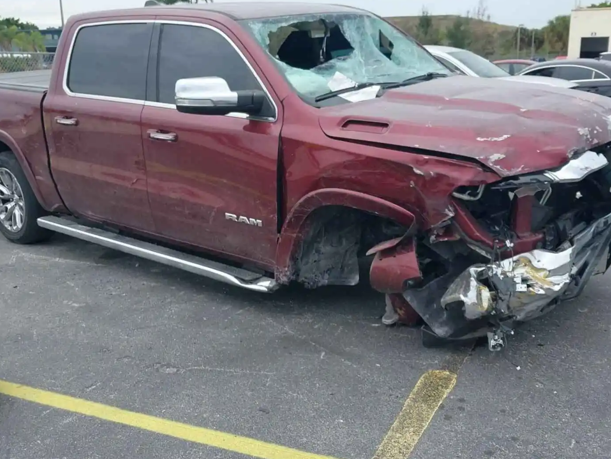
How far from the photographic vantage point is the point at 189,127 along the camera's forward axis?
4.65 metres

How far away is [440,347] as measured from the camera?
4213mm

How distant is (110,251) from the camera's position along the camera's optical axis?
253 inches

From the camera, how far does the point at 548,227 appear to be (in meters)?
3.95

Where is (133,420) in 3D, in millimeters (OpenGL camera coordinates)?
(-846, -942, -3521)

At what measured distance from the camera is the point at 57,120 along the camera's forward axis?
18.3ft

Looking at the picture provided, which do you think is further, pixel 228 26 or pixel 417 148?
pixel 228 26

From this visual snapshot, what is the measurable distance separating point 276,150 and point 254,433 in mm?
1656

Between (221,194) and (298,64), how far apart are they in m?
0.96

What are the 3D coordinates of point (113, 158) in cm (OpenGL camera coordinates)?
(-139, 51, -520)

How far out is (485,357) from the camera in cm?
409

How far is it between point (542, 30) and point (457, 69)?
61021mm

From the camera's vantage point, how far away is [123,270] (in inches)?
230

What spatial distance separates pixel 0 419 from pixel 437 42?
46.0 m

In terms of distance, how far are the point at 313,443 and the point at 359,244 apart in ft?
5.26

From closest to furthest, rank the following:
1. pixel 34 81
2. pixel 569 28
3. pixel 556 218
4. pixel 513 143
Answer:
pixel 513 143 < pixel 556 218 < pixel 34 81 < pixel 569 28

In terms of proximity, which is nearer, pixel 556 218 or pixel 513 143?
pixel 513 143

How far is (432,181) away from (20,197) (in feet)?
14.0

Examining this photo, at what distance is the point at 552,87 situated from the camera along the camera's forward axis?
15.1 ft

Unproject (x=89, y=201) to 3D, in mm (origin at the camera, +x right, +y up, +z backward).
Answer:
(-1673, 215, -5573)

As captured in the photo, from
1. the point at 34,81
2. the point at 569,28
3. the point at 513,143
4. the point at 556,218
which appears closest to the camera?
the point at 513,143

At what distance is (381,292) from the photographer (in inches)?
165
